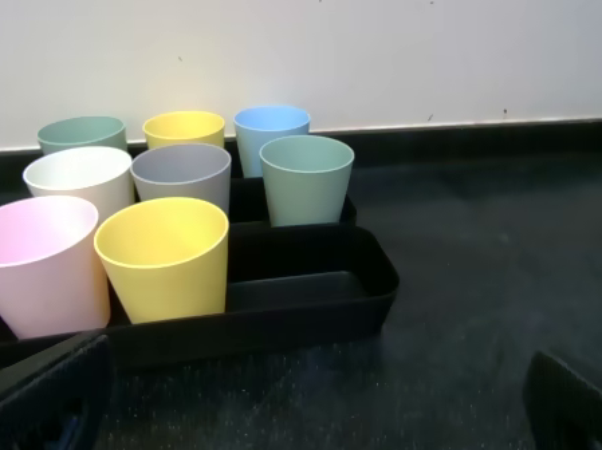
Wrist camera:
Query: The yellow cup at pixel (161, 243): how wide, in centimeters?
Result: About 6.7 centimeters.
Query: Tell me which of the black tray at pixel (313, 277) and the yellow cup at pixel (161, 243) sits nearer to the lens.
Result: The yellow cup.
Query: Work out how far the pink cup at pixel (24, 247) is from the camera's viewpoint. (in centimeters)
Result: About 27.6 centimeters.
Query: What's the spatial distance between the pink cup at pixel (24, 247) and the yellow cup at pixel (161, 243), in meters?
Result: About 0.084 meters.
